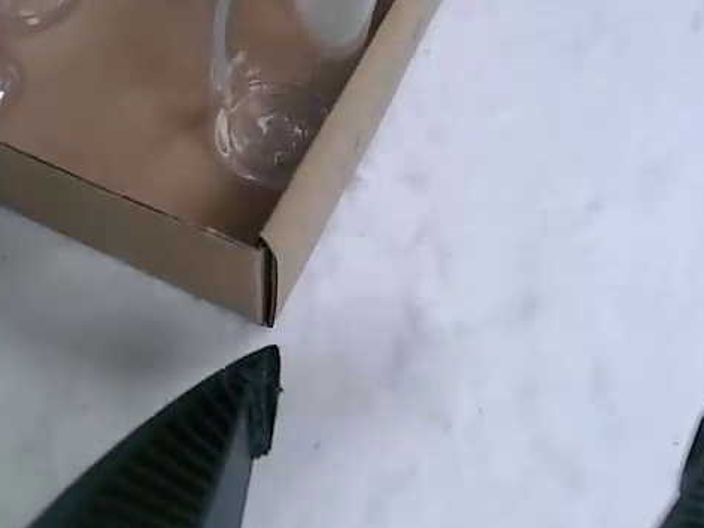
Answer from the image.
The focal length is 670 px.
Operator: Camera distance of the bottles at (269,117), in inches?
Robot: 8.5 in.
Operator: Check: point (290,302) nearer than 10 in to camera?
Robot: Yes.
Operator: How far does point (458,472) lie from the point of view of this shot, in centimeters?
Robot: 18.1 cm.
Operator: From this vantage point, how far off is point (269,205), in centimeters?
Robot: 20.2 cm.
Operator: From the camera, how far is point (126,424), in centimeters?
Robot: 17.6 cm.
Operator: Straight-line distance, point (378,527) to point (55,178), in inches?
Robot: 4.6 in.
